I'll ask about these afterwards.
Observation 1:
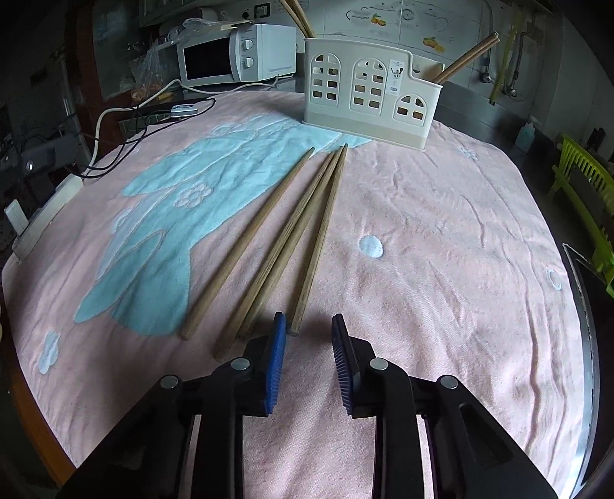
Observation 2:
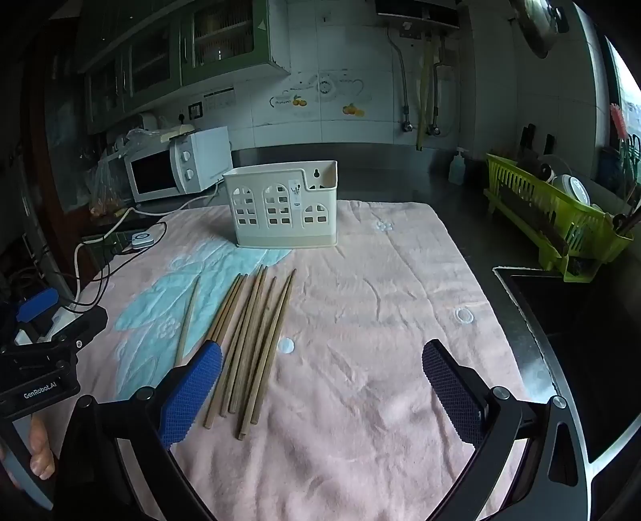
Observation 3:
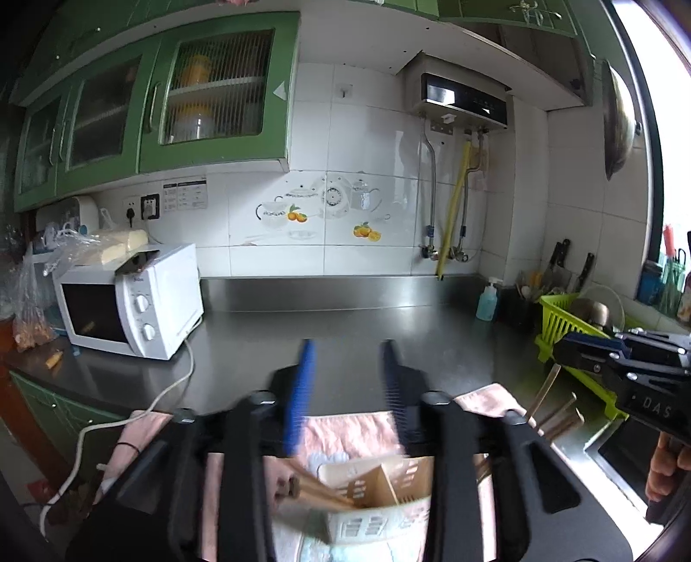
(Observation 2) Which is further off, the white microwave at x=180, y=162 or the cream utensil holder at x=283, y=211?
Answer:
white microwave
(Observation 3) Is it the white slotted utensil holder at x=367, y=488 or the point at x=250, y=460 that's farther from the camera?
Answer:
white slotted utensil holder at x=367, y=488
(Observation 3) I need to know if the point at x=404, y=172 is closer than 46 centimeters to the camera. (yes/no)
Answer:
no
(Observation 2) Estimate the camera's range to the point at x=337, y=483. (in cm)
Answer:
14.4
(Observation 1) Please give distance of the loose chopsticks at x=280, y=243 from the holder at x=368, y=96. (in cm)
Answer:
24.8
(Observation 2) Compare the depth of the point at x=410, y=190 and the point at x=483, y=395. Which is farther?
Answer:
point at x=410, y=190
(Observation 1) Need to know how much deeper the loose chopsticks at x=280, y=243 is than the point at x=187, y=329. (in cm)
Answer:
4.3
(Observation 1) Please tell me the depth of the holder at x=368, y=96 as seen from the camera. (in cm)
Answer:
25.3
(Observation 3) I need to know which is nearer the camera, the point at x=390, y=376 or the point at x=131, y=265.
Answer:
point at x=390, y=376
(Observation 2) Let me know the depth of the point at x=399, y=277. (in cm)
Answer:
35.6
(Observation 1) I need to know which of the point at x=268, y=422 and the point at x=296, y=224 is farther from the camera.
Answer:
point at x=296, y=224
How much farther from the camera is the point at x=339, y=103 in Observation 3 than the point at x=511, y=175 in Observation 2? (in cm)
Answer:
29.3
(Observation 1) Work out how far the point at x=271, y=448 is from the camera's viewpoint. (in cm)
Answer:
8.8
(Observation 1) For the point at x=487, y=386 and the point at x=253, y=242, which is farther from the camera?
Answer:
point at x=253, y=242
